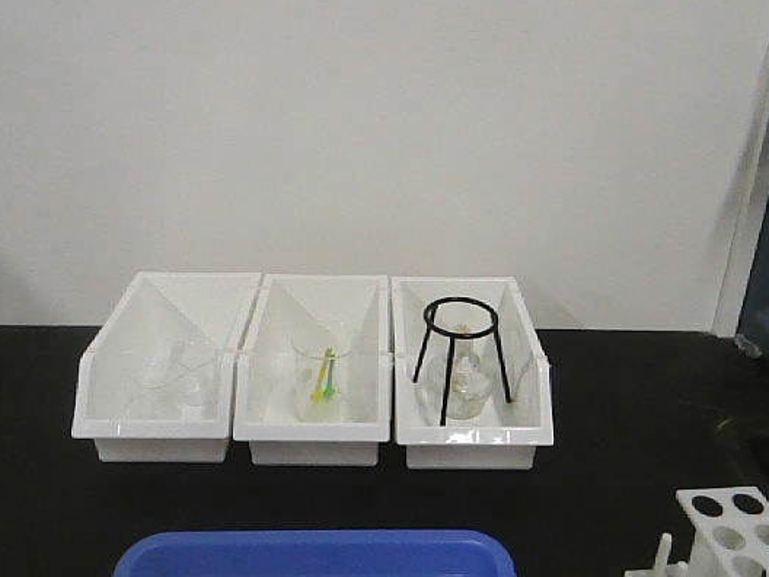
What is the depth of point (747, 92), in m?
0.855
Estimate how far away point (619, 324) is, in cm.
98.8
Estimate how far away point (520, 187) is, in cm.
90.2
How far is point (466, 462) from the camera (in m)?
0.738
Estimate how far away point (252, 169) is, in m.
0.901
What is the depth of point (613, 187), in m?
0.906
